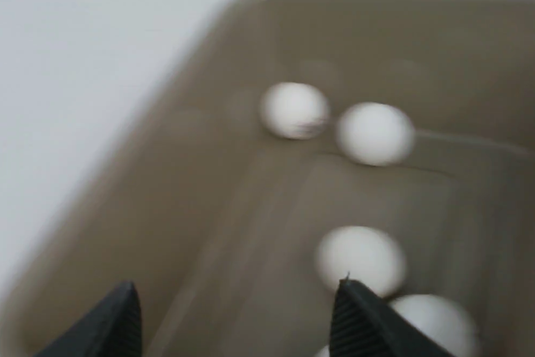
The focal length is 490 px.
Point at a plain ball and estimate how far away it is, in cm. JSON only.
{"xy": [436, 316], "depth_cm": 23.0}
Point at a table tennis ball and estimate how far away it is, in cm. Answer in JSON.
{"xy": [374, 126], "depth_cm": 29.9}
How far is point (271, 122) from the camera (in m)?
0.341
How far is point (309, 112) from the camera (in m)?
0.328
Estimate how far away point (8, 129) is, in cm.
24.8
